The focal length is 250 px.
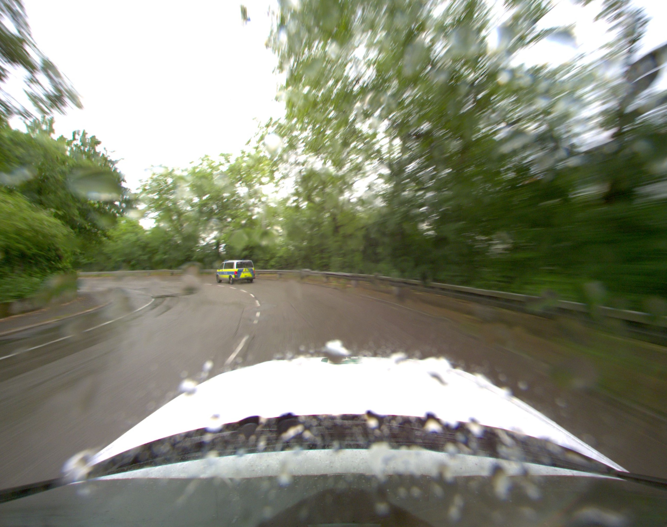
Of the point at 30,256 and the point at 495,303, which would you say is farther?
the point at 30,256

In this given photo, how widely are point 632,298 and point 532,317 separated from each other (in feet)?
5.41

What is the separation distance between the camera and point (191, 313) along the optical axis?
28.4 feet

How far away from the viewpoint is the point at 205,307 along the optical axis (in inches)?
383

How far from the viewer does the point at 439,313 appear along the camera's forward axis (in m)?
6.23

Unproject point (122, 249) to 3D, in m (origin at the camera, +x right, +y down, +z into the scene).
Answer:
(-31.74, -1.74, 36.66)

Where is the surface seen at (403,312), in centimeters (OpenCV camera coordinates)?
(184, 140, 703)

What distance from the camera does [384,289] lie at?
37.7 ft

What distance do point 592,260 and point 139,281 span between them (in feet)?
121

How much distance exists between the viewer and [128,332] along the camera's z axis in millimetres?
6444

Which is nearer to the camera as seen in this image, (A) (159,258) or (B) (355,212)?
(B) (355,212)

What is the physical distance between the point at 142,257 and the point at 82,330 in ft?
118

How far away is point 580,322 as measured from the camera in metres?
3.33

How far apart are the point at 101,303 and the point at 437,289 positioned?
15343 millimetres

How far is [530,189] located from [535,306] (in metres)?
4.06

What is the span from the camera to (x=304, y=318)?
23.0 feet

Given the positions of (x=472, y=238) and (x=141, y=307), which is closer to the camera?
(x=472, y=238)

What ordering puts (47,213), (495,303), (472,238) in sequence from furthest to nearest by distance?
(47,213), (472,238), (495,303)

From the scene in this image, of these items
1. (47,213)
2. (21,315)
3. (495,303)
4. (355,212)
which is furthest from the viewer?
(355,212)

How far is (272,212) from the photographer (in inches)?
1463

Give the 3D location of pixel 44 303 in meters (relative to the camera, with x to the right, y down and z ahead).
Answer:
(-12.43, 1.74, 10.57)

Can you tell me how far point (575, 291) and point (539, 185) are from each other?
10.3 ft

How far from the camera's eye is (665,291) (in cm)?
452
